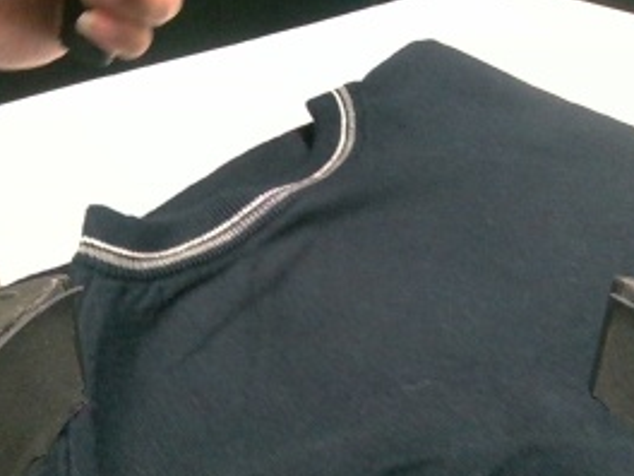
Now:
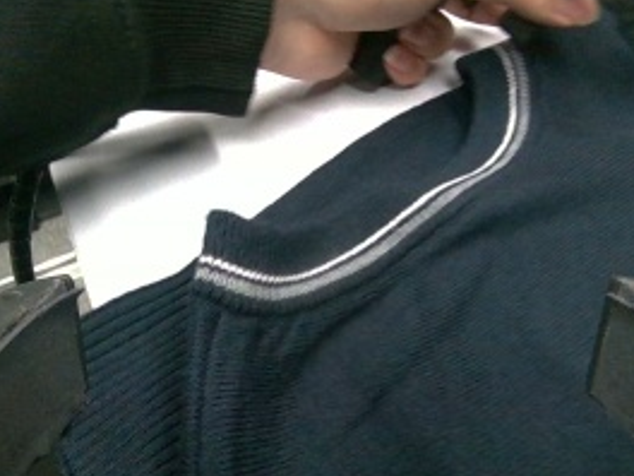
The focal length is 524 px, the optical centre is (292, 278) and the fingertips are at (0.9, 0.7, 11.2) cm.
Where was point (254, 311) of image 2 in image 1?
[120, 276]
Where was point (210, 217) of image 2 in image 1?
[88, 210]
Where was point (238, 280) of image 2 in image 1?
[109, 253]
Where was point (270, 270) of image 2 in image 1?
[134, 248]
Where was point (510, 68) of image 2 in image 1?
[342, 106]
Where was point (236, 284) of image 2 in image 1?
[107, 257]
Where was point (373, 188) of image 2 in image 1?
[225, 193]
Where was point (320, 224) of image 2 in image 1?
[178, 218]
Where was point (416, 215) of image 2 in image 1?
[254, 211]
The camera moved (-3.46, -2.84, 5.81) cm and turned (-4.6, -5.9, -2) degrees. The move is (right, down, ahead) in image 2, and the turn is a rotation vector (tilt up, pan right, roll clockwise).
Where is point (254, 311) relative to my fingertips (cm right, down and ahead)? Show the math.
Match in image 1: (120, 276)
Lens distortion: small
With the camera's turn undone = (120, 276) rotated by (4.6, 5.9, 2) degrees = (178, 229)
Disparity in y = 229 - 311 = -82 px
Pixels from centre = 229 - 278 = -49 px
Depth = (focal length * move down - pixels from centre * move ahead) / disparity = (524 * (-2.84) - (-49) * 5.81) / (-82) = (-1488.16 - (-284.69)) / (-82) = -1203.47 / (-82) = 14.7 cm
Right of the camera = (x - centre x) * depth / focal length = (254 - 292) * 14.7 / 524 = -1.1 cm
Down from the camera = (y - centre y) * depth / focal length = (311 - 278) * 14.7 / 524 = 0.9 cm
From the fingertips = (right, down, depth) - fingertips = (-1.1, 0.9, 14.7) - (0.9, 0.7, 11.2) = (-2.0, 0.2, 3.5) cm
Between the fingers? no
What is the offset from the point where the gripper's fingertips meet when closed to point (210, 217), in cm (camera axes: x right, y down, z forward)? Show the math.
Match in image 1: (88, 210)
Lens distortion: small
With the camera's turn undone = (88, 210) rotated by (4.6, 5.9, 2) degrees = (149, 164)
Disparity in x = 149 - 210 = -61 px
Pixels from centre = 149 - 292 = -143 px
Depth = (focal length * move right - pixels from centre * move ahead) / disparity = (524 * (-3.46) - (-143) * 5.81) / (-61) = (-1813.04 - (-830.83)) / (-61) = -982.21 / (-61) = 16.1 cm
Right of the camera = (x - centre x) * depth / focal length = (210 - 292) * 16.1 / 524 = -2.5 cm
Down from the camera = (y - centre y) * depth / focal length = (217 - 278) * 16.1 / 524 = -1.9 cm
From the fingertips = (right, down, depth) - fingertips = (-2.5, -1.9, 16.1) - (0.9, 0.7, 11.2) = (-3.4, -2.6, 4.9) cm
Between the fingers? no
